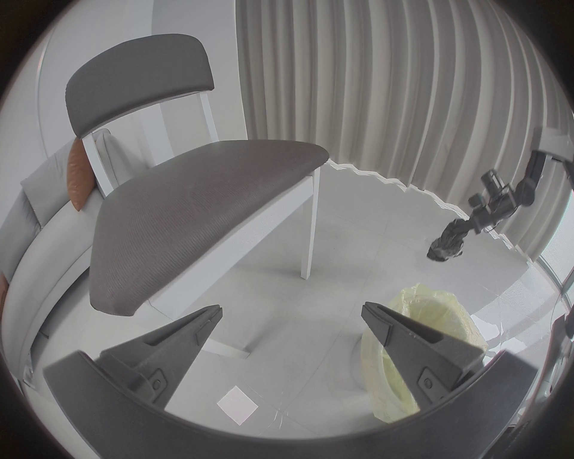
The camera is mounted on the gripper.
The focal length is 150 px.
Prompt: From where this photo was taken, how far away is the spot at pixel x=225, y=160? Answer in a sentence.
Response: The distance from the camera to the spot at pixel x=225, y=160 is 9.7 in.

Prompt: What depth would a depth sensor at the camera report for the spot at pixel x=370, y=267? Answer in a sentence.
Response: From the look of it, the spot at pixel x=370, y=267 is 22.9 in from the camera.

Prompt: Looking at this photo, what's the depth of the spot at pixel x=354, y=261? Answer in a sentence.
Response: The spot at pixel x=354, y=261 sits 24.1 in from the camera.

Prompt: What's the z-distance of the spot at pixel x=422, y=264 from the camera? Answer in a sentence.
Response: The estimated depth of the spot at pixel x=422, y=264 from the camera is 22.0 in.

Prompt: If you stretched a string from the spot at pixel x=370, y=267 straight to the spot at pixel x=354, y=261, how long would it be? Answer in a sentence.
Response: The 3D distance between the spot at pixel x=370, y=267 and the spot at pixel x=354, y=261 comes to 2.8 in.

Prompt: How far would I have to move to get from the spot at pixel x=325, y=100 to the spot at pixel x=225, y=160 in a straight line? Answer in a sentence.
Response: The Euclidean distance from the spot at pixel x=325, y=100 to the spot at pixel x=225, y=160 measures 54.4 in.

